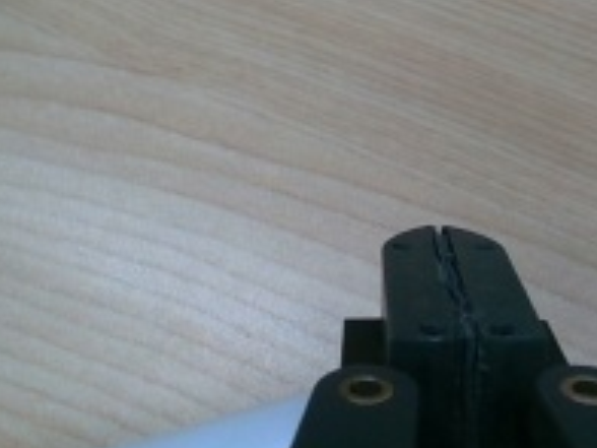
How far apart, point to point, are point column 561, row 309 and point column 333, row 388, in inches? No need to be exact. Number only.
3
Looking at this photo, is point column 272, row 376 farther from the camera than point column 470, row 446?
Yes
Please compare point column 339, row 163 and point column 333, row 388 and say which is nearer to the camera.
point column 333, row 388
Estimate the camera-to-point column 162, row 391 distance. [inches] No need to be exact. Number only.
5
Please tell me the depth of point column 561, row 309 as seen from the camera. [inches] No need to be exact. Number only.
5
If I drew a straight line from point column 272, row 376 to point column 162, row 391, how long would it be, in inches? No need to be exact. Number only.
1
